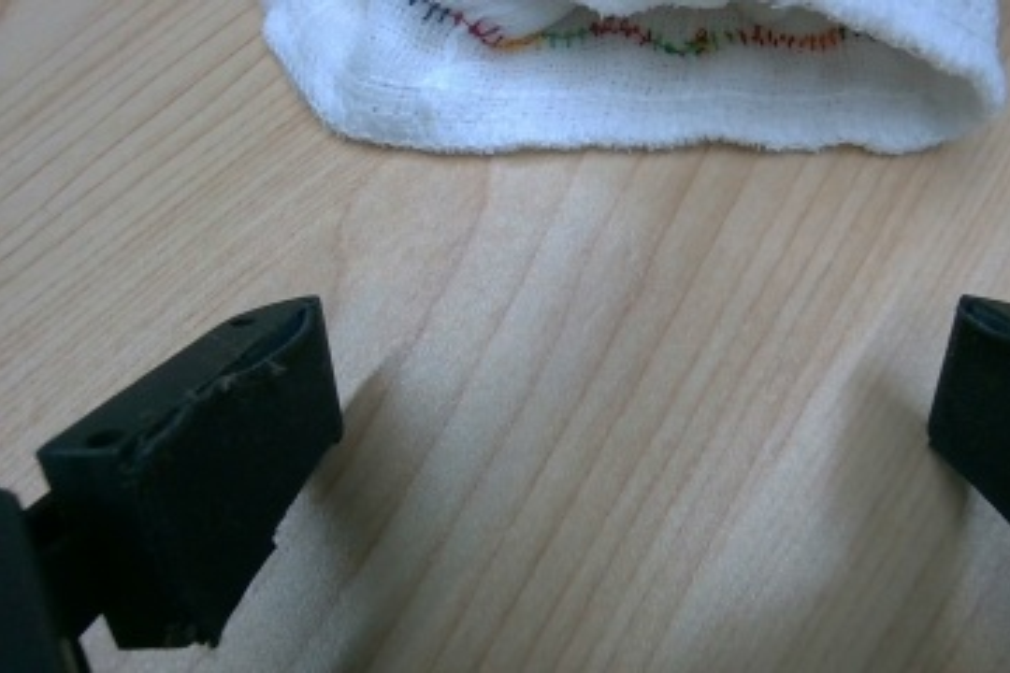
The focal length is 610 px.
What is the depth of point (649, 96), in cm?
11.8
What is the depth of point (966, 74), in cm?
9.9
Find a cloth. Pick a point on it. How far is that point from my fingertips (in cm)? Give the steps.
Where the fingertips would meet: at (646, 347), depth ≈ 11.2 cm
Cloth: at (436, 77), depth ≈ 11.7 cm
Ahead = object depth - fingertip depth = 11.7 - 11.2 = 0.5 cm
Right of the fingertips ≈ -4.0 cm
Down from the fingertips ≈ -5.2 cm
Straight-line distance = √(ahead² + right² + down²) = √(0.5² + (-4.0)² + (-5.2)²) = 6.6 cm
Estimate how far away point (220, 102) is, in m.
0.120
